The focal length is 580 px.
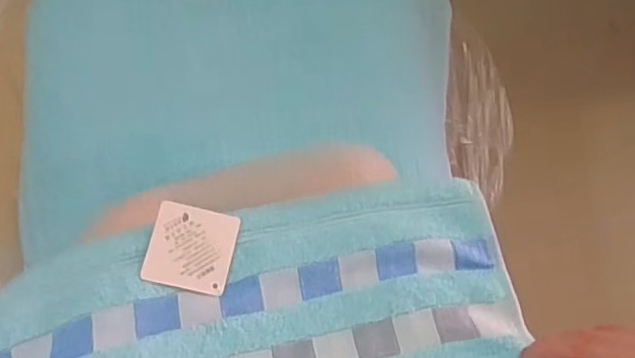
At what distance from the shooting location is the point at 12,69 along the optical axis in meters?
0.639

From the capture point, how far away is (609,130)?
968 millimetres

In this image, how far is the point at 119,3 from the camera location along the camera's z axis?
592mm

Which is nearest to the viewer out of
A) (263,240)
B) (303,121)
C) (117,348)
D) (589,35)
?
(117,348)

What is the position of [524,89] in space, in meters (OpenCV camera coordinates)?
(0.356, -0.155, 0.998)

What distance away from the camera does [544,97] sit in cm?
97.7

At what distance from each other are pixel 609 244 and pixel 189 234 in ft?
2.490

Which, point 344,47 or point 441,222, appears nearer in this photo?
point 441,222

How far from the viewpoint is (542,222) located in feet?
3.105

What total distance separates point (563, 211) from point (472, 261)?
634 mm

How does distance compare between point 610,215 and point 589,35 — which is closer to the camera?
point 610,215

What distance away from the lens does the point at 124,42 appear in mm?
577

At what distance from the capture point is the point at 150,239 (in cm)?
35.2

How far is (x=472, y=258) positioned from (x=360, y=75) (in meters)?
0.271

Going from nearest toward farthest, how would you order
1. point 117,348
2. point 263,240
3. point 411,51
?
point 117,348, point 263,240, point 411,51

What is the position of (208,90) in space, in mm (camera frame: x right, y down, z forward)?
(-106, -86, 567)

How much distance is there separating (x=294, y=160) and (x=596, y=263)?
64.6cm

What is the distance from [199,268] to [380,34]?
355mm

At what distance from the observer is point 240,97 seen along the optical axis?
568mm

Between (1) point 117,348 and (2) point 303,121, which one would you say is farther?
(2) point 303,121

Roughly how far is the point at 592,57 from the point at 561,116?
0.688 ft

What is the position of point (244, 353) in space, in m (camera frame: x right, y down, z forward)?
(-0.043, 0.102, 0.338)

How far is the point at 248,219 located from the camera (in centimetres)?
37.1
